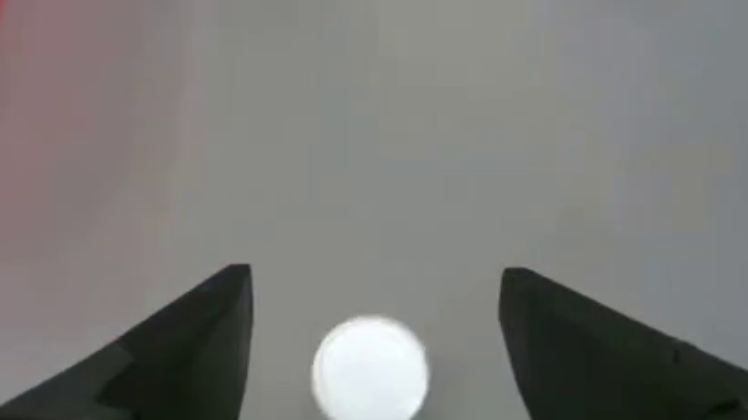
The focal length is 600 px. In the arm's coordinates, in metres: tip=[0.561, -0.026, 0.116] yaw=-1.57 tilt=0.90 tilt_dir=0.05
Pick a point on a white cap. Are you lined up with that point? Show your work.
White cap: at (373, 376)
Going straight down, the gripper lands at: (379, 342)
Error right in the picture ≈ -0.002 m
Error up in the picture ≈ -0.008 m
Picture right, in the arm's axes = (cos(yaw), sin(yaw)) = (cos(-1.57), sin(-1.57)) = (0.001, -1.000)
Picture up, in the arm's axes = (-sin(yaw), cos(yaw)) = (1.000, 0.001)
Move = error right × picture right + error up × picture up = -0.002 × (0.001, -1.000) + (-0.008) × (1.000, 0.001) = (-0.008, 0.002) m
New position = tip + move = (0.561, -0.026) + (-0.008, 0.002) = (0.553, -0.024) m
Length of the move = √((-0.008)² + 0.002²) = 0.008 m
Lined up (within 0.02 m)? 0.008 < 0.02, so yes
